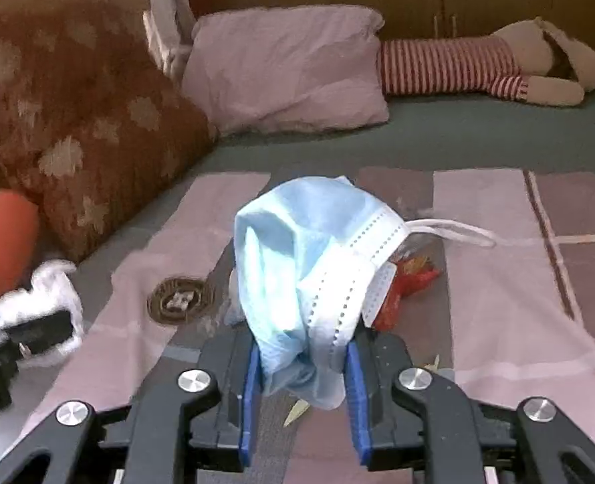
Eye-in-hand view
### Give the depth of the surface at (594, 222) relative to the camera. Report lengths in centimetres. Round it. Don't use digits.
forty-four centimetres

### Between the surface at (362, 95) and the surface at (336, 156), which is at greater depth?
the surface at (362, 95)

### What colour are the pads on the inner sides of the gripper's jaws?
The pads on the inner sides of the gripper's jaws are blue.

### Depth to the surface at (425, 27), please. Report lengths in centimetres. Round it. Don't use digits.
one hundred eighteen centimetres

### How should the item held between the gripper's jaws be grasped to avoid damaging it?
Gently, with light pressure.

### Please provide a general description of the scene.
A two-jaw gripper holds a crumpled disposable face mask above a bed or similar cushioned surface covered with a patchwork-style fabric. Pillows and what appears to be a soft toy in striped clothing lie towards the back. A crumpled white item and part of an orange object are visible at the left edge.

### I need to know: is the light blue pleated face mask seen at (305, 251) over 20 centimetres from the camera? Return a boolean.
false

